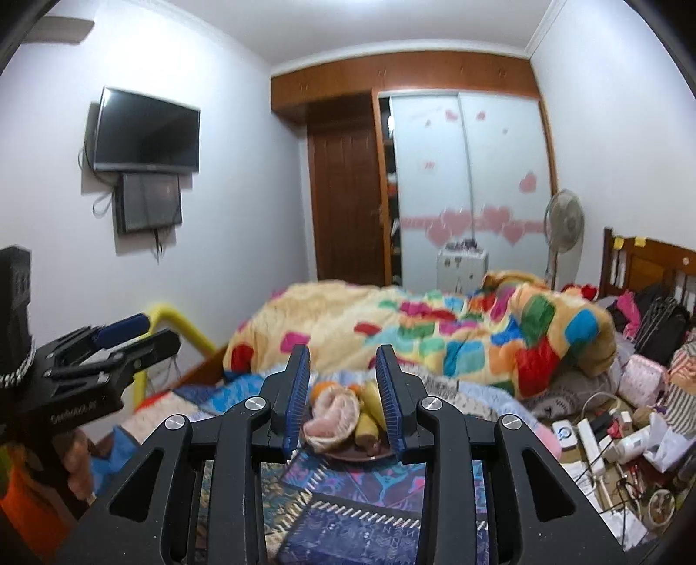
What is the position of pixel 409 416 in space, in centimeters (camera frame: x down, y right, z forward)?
(4.0, 2.1, 7.5)

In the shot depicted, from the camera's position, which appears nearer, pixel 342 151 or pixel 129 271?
pixel 129 271

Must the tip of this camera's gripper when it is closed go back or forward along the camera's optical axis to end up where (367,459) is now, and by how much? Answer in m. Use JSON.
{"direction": "forward", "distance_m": 0.177}

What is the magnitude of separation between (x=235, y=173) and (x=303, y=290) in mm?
1314

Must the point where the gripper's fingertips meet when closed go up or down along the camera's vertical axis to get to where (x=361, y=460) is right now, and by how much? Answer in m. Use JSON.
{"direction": "down", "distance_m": 0.193}

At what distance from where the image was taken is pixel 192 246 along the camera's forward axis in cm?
147.7

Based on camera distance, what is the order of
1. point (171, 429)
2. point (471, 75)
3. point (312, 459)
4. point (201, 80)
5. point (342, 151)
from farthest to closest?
point (342, 151)
point (471, 75)
point (201, 80)
point (312, 459)
point (171, 429)

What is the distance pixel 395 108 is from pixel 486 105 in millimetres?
810

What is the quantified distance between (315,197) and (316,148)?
581mm

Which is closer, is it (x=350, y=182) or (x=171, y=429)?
(x=171, y=429)

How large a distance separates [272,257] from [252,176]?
756mm

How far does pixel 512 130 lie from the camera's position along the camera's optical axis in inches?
63.66

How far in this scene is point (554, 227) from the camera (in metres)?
1.306

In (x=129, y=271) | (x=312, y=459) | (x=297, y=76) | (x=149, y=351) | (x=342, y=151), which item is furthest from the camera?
(x=342, y=151)

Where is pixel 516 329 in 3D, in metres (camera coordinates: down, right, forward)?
(0.131, 0.559, 0.711)

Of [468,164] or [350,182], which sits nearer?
[468,164]

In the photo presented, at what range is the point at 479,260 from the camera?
1668 millimetres

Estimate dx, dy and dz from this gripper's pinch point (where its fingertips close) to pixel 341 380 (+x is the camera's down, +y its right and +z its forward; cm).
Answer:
(19.7, 0.2, 52.2)

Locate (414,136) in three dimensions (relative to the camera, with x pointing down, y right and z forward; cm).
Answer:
(-127.5, 62.5, 194.3)

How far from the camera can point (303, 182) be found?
2.926m

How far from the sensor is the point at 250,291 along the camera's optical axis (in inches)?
82.26

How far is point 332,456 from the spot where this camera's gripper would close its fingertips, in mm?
269

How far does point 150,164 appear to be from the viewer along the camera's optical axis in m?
1.014

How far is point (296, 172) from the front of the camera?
2802 millimetres

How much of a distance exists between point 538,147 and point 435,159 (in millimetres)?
966

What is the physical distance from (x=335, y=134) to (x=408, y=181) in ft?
3.960

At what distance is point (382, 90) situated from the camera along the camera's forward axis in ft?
6.079
